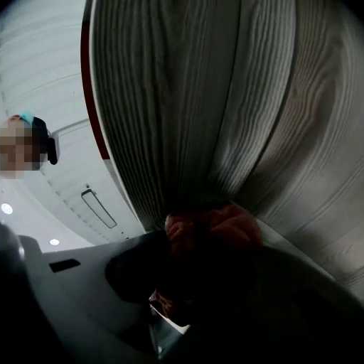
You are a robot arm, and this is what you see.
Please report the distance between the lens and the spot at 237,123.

10.4 centimeters

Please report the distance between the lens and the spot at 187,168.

11.4 centimeters

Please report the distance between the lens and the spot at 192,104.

8.2 centimeters

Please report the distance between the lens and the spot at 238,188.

14.8 centimeters

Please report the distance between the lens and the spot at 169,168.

9.2 centimeters

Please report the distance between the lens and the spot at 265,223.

13.6 centimeters

